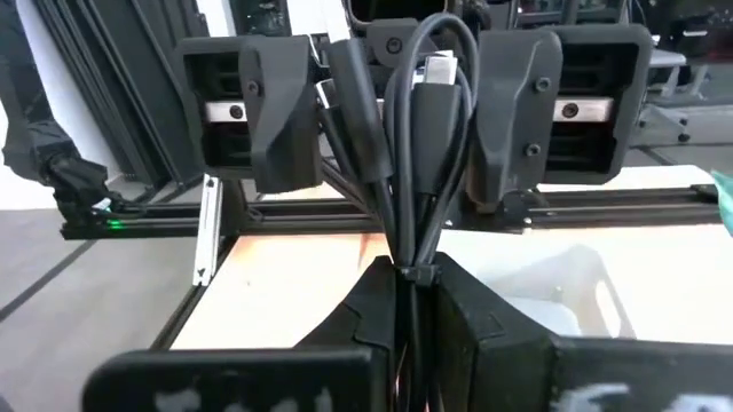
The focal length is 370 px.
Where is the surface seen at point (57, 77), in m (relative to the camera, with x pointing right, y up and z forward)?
(-1.910, 0.776, 2.208)

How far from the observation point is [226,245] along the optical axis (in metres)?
0.533

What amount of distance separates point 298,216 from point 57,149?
33.7 cm

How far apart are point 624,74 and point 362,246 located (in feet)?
1.352

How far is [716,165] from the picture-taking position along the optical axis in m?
2.455

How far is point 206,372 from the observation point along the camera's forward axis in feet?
0.112

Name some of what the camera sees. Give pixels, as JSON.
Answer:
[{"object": "black bundled USB cable", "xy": [414, 149]}]

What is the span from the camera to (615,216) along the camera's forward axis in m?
0.520

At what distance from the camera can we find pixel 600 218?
1.705 feet

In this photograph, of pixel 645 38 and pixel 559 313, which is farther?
pixel 559 313

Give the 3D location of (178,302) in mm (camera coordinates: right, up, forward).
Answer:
(-259, -128, 485)

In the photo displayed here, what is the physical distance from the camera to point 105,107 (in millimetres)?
2268

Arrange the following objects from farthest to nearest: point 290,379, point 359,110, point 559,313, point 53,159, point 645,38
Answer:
point 53,159
point 559,313
point 645,38
point 359,110
point 290,379

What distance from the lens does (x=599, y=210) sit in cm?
53.4

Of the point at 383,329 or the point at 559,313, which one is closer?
the point at 383,329

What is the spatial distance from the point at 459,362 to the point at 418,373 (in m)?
0.026

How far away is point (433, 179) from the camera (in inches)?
3.79

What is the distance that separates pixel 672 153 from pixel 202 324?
326.5 cm
